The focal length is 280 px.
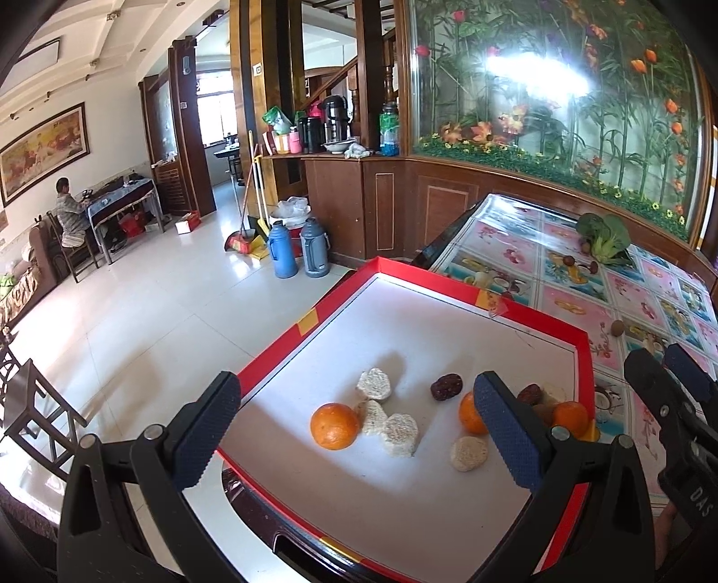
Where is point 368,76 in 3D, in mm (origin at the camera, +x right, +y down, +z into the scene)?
(68, -1220, 1182)

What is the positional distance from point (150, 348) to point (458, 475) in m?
1.659

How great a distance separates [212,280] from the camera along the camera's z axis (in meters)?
1.762

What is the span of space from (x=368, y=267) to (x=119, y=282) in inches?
104.81

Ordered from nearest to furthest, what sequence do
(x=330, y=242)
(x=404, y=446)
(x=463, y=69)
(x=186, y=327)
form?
(x=404, y=446), (x=463, y=69), (x=186, y=327), (x=330, y=242)

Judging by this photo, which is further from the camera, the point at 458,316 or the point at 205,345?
the point at 205,345

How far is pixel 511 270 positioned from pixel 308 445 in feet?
1.180

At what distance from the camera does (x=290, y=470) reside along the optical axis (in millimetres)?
156

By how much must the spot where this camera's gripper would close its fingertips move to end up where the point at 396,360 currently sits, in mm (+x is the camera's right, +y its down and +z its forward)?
(35, 21, 102)

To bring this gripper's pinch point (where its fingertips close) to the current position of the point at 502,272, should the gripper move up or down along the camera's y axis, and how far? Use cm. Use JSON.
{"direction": "up", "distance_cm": 6.9}

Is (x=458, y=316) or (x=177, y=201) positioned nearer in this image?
(x=458, y=316)

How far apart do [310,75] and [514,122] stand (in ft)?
14.145

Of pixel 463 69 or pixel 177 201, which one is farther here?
pixel 177 201

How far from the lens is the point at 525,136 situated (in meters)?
1.001

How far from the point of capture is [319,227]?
1625 mm

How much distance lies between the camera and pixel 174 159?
2700 mm

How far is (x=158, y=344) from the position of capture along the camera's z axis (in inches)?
49.52

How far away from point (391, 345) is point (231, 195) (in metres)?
4.113

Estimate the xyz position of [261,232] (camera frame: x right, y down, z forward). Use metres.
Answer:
(-0.766, -0.510, 2.110)

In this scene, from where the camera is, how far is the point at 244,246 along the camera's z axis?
2.014 meters

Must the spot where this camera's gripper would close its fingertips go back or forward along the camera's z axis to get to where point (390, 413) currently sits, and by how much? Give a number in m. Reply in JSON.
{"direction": "forward", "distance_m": 0.060}

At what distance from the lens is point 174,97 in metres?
2.094

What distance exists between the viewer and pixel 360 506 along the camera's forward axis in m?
0.136

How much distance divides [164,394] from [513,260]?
55.33 inches

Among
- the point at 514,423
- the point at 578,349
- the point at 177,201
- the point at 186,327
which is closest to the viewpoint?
the point at 514,423

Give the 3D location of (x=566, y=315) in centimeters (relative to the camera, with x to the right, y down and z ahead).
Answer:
(27.4, 2.6, 28.3)

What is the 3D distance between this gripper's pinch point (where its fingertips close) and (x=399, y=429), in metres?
0.059
